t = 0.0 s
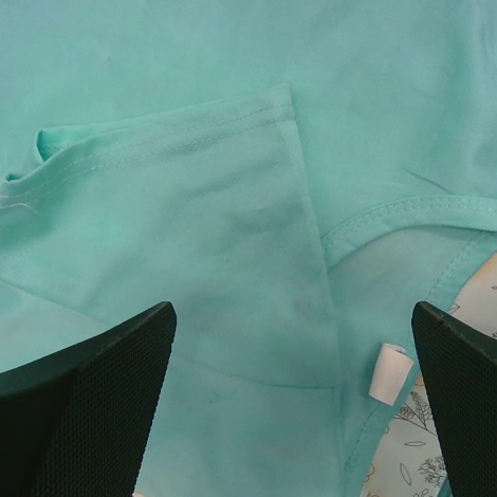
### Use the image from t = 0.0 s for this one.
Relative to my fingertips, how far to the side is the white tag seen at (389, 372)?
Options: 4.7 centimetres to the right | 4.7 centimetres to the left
4.7 centimetres to the right

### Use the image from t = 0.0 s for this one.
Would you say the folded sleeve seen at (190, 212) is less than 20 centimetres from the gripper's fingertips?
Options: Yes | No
Yes

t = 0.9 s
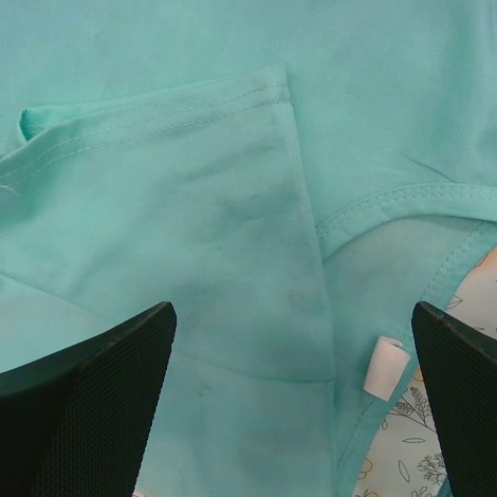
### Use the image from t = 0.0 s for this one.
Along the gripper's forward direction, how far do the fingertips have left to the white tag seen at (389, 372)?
0.6 centimetres

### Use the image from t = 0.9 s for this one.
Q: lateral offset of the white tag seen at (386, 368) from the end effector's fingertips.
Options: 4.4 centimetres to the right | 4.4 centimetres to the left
4.4 centimetres to the right

